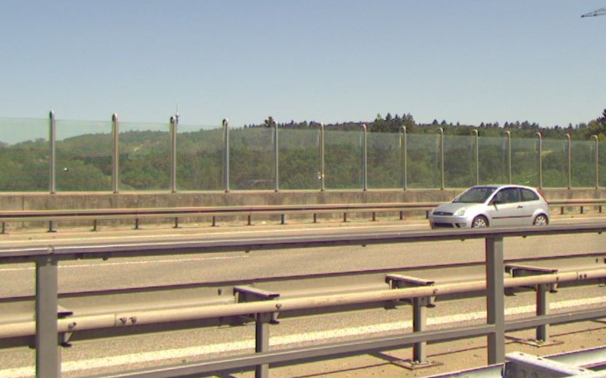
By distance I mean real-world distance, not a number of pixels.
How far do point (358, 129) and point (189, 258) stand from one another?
54.5 ft

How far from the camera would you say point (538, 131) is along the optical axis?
34.2 metres

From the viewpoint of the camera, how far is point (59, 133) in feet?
75.3

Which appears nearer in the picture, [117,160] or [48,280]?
[48,280]

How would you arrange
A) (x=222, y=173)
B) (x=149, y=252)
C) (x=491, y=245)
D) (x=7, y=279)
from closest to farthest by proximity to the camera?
(x=7, y=279) → (x=149, y=252) → (x=491, y=245) → (x=222, y=173)

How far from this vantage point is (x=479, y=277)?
18.7ft

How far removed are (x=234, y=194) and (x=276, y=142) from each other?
8.15 ft

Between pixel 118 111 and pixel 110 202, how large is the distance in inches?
112

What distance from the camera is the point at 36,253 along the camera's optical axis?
575 inches

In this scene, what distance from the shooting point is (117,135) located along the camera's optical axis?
2390cm

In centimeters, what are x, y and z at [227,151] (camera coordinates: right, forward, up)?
(-266, 2579, 126)

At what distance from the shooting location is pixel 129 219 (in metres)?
24.0

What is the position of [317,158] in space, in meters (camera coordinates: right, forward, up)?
(0.54, 28.12, 1.15)

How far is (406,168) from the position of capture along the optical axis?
98.8 ft

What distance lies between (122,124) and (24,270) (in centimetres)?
1246

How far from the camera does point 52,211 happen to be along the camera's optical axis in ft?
70.7

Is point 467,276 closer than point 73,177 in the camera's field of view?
Yes

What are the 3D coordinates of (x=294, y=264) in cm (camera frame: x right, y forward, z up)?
(-15, 1261, -124)

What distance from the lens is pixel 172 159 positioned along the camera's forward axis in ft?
81.9

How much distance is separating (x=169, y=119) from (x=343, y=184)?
7.37m

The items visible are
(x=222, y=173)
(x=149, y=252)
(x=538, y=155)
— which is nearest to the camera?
(x=149, y=252)

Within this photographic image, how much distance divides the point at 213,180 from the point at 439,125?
1065 cm

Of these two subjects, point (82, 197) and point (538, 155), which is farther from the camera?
point (538, 155)
